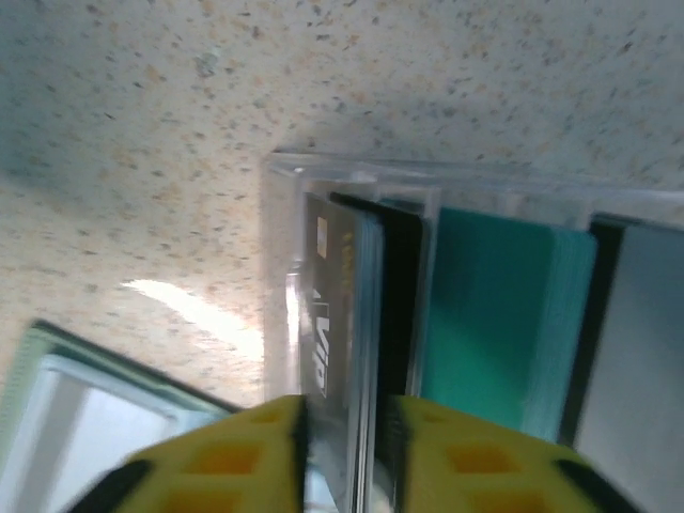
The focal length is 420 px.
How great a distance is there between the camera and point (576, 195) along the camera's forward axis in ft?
0.484

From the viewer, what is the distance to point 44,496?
17.9 cm

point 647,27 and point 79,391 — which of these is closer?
point 647,27

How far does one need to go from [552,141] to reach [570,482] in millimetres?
119

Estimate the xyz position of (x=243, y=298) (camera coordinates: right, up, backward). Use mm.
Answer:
(-38, -15, -161)

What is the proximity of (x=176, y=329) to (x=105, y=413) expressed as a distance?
0.046 meters

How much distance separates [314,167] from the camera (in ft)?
0.482

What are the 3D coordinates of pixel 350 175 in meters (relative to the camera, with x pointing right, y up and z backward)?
(0.002, 0.030, -0.147)

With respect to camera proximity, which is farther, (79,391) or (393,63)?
(79,391)

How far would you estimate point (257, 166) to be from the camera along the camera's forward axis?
0.483ft

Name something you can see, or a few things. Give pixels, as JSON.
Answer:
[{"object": "dark card", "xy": [331, 311]}, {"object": "teal card", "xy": [486, 311]}]

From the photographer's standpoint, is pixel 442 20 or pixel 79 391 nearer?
pixel 442 20

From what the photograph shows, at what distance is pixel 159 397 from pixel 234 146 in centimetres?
10.4

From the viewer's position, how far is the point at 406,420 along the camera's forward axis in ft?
0.249

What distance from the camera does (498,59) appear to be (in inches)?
5.38

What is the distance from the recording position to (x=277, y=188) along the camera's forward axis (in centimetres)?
14.9

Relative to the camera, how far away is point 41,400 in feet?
0.547

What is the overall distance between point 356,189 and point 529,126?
2.47 inches
